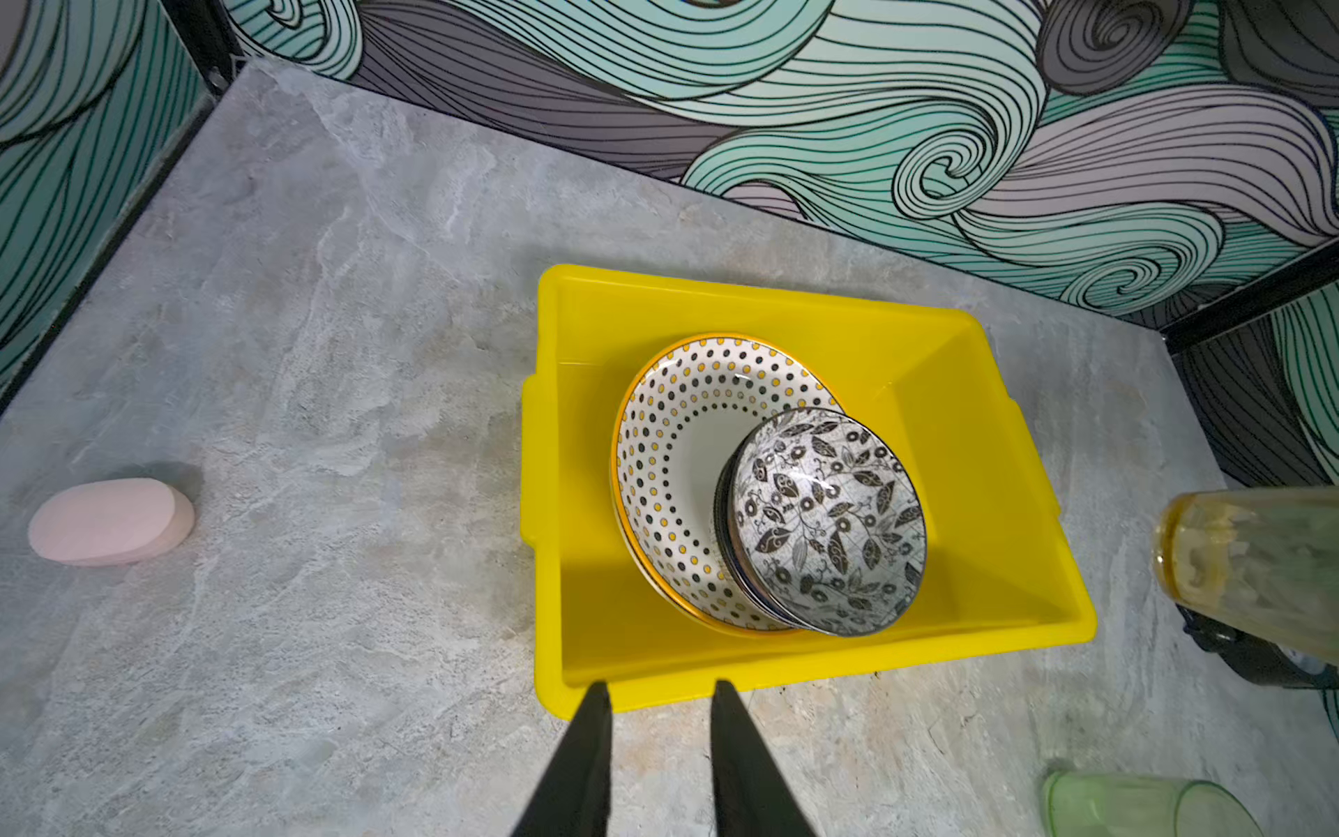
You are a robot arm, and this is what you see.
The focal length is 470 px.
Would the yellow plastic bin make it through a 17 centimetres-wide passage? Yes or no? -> No.
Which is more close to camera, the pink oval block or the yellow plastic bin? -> The pink oval block.
